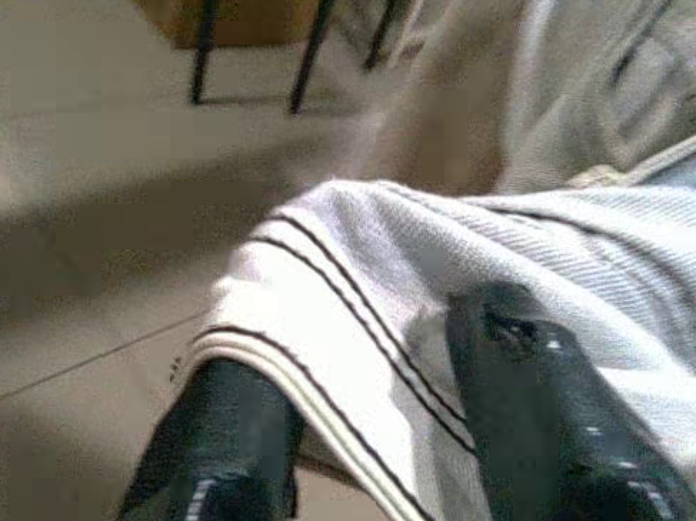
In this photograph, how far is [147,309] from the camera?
2.780 ft

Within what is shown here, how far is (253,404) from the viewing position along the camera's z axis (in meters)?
0.064

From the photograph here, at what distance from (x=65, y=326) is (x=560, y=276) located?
850 millimetres

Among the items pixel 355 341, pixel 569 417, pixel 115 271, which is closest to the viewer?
pixel 569 417

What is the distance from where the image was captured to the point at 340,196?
0.332 ft

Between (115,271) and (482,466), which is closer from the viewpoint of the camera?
(482,466)

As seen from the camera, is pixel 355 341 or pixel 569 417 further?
pixel 355 341

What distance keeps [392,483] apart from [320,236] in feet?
0.134

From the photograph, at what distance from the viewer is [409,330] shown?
10.1 cm

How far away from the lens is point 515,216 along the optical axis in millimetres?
109

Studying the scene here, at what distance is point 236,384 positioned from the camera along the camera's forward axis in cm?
6.6

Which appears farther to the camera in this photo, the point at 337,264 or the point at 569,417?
the point at 337,264

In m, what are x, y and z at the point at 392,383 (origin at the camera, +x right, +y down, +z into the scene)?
(0.007, 0.020, 0.094)

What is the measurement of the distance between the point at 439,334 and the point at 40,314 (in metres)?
0.856

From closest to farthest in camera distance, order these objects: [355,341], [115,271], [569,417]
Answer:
[569,417] < [355,341] < [115,271]

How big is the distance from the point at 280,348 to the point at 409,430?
29mm

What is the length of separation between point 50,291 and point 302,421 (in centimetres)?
87.0

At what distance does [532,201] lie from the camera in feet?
0.374

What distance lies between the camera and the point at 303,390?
0.075m

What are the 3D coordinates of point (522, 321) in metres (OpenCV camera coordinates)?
(0.023, 0.008, 0.079)

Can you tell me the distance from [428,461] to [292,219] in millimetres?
45

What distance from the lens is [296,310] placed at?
8.5 cm

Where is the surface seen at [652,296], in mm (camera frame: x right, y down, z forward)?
(54, 6, 104)
